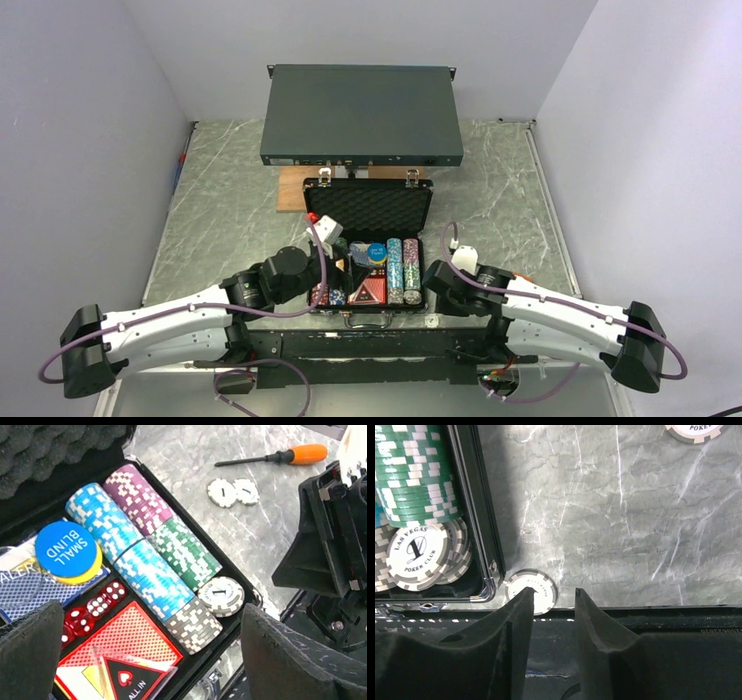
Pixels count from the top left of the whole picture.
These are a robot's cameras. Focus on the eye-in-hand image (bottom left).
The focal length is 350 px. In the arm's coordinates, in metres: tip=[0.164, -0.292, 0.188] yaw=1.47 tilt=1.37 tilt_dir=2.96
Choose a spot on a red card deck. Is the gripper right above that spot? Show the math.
Red card deck: at (120, 642)
Spot straight below the gripper: (88, 666)
Error right in the picture: about 0.024 m
Error up in the picture: about 0.022 m
Picture right, in the arm's axes = (cos(yaw), sin(yaw)) = (cos(1.47), sin(1.47)) = (0.101, 0.995)
Picture up, in the arm's axes = (-sin(yaw), cos(yaw)) = (-0.995, 0.101)
Move = error right * picture right + error up * picture up = 0.024 * (0.101, 0.995) + 0.022 * (-0.995, 0.101) = (-0.019, 0.026) m
Target = tip + move = (0.164, -0.292) + (-0.019, 0.026) = (0.145, -0.266) m
Distance to move = sqrt((-0.019)^2 + 0.026^2) = 0.032 m
Lined up (within 0.02 m)? 0.032 >= 0.02, so no
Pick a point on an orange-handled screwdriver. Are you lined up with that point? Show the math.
Orange-handled screwdriver: at (280, 456)
Spot straight below the gripper: (88, 666)
Error right in the picture: about 0.228 m
Error up in the picture: about 0.299 m
Picture right, in the arm's axes = (cos(yaw), sin(yaw)) = (cos(1.47), sin(1.47)) = (0.101, 0.995)
Picture up, in the arm's axes = (-sin(yaw), cos(yaw)) = (-0.995, 0.101)
Move = error right * picture right + error up * picture up = 0.228 * (0.101, 0.995) + 0.299 * (-0.995, 0.101) = (-0.274, 0.257) m
Target = tip + move = (0.164, -0.292) + (-0.274, 0.257) = (-0.110, -0.035) m
Distance to move = sqrt((-0.274)^2 + 0.257^2) = 0.376 m
Lined up (within 0.02 m)? 0.376 >= 0.02, so no
